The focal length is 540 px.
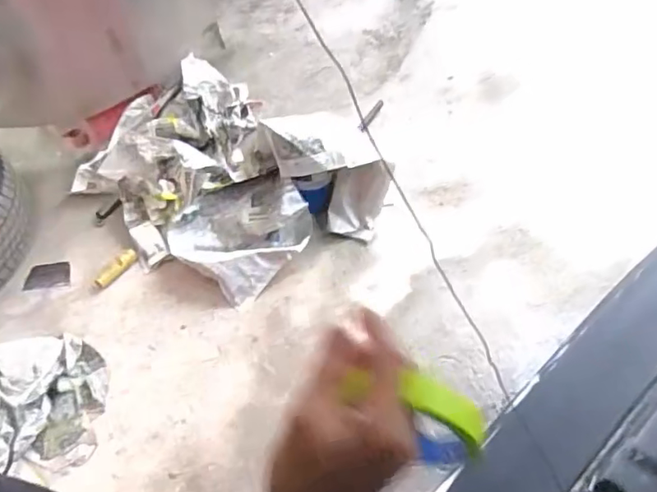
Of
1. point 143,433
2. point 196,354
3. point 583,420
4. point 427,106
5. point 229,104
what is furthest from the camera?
point 427,106

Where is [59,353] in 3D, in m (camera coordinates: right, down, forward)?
(-0.693, 0.277, 1.379)

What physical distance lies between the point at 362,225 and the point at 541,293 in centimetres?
56.9

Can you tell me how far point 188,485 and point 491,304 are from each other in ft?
3.077

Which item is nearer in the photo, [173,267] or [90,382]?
[90,382]

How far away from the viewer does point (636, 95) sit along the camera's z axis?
7.151ft

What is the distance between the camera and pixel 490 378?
4.538 feet

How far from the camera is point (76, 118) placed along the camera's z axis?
190.1 centimetres

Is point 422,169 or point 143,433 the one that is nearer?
point 143,433

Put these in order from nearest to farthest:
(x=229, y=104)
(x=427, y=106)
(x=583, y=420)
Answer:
(x=583, y=420)
(x=229, y=104)
(x=427, y=106)

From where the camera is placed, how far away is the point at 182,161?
5.608ft

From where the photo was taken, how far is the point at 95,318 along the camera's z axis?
1.520 metres

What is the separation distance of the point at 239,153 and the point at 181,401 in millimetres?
937

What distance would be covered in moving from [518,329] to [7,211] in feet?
4.829

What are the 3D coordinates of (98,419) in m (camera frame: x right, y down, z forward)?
(-0.578, 0.434, 1.341)

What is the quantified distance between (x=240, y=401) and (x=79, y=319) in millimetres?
544

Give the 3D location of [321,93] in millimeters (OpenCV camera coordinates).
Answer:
(-27, -625, 2201)

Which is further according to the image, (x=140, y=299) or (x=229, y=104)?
(x=229, y=104)

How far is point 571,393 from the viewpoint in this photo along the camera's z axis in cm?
64.1

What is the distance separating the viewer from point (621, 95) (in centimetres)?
215.9

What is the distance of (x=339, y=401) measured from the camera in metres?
0.306

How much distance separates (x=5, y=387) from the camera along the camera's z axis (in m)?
1.317

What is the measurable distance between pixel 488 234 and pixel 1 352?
1442 mm
